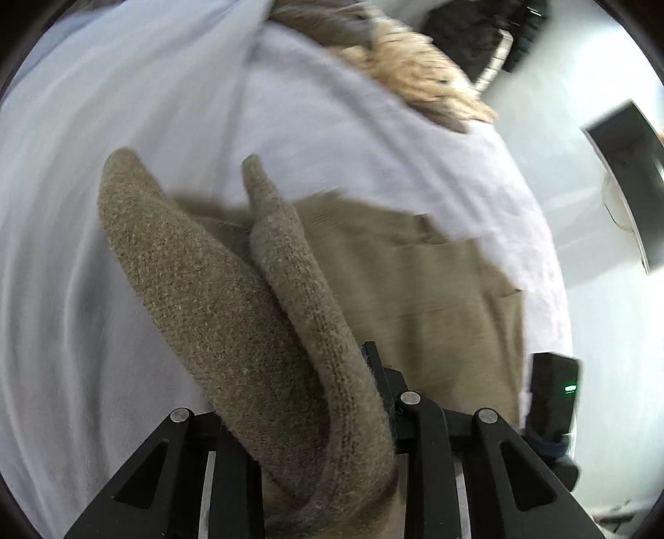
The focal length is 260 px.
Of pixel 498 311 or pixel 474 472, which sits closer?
pixel 474 472

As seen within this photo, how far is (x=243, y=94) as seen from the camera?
20.8cm

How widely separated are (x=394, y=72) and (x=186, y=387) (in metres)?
0.473

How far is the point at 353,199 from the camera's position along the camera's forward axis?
0.710 feet

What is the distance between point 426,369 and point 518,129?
5.287 feet

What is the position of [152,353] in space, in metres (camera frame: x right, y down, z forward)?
(-0.108, 0.043, 0.121)

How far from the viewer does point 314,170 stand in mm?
211

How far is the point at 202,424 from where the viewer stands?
6.7 cm

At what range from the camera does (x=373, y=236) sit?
0.692 feet

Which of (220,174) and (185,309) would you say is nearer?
(185,309)

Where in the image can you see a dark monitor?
(627, 166)

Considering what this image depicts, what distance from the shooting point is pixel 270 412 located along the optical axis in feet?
0.215

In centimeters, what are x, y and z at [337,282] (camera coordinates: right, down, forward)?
(0.3, 0.1, 18.5)

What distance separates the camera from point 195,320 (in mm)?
70

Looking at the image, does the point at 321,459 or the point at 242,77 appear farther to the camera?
the point at 242,77

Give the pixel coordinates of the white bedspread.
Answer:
(145, 104)

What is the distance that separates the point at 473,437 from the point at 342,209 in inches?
7.34

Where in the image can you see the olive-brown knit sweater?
[436,290]

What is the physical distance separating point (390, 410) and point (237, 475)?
0.167 ft

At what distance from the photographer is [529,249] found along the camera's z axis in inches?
13.31

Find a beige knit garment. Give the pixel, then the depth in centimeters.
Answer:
(419, 83), 31.3 centimeters
